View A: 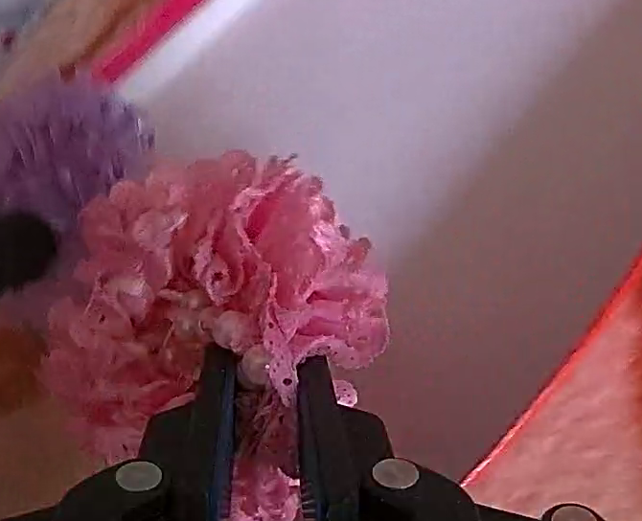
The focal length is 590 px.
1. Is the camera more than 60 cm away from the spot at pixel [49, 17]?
No
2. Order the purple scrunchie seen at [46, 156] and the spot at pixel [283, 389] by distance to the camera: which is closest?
The spot at pixel [283, 389]
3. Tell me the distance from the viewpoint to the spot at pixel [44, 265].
Approx. 13.6 cm
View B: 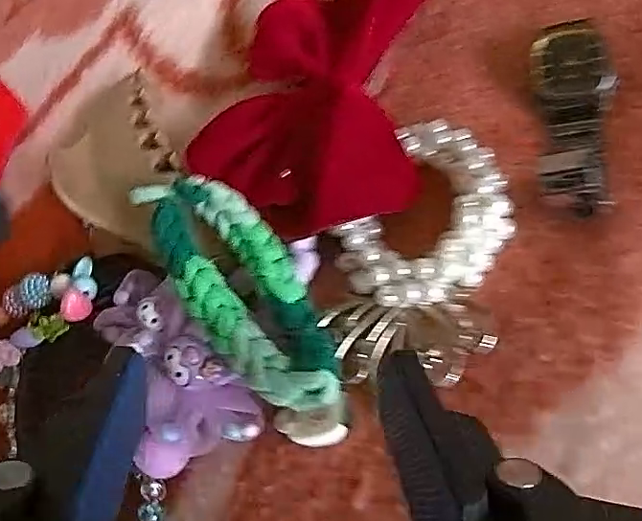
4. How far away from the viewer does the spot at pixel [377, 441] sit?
Approx. 14.5 cm
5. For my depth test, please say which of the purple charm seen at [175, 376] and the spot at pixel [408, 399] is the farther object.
The purple charm seen at [175, 376]
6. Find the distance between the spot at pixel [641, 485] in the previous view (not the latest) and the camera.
Approx. 11.9 cm
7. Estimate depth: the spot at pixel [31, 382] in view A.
Approx. 18.8 cm
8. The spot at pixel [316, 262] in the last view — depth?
Approx. 18.2 cm
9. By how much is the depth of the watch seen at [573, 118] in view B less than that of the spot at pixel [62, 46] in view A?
13.2 cm
